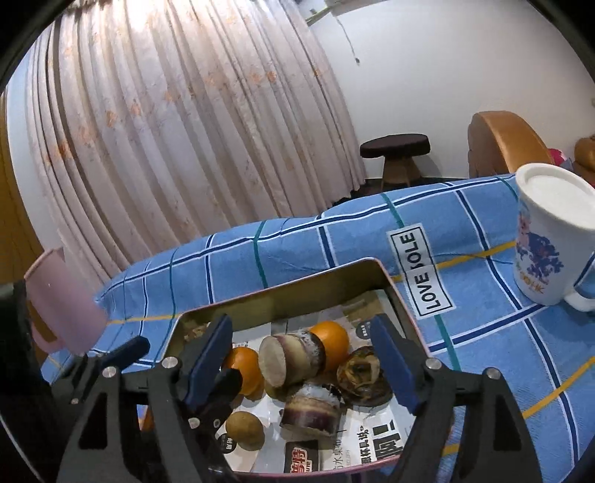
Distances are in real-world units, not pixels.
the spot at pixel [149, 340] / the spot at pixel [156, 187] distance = 93.2 centimetres
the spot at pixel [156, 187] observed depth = 91.2 centimetres
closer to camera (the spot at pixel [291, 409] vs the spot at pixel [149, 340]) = the spot at pixel [291, 409]
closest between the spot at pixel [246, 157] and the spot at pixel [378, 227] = the spot at pixel [378, 227]
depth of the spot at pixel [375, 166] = 220.8 centimetres
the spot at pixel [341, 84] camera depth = 181.1 centimetres
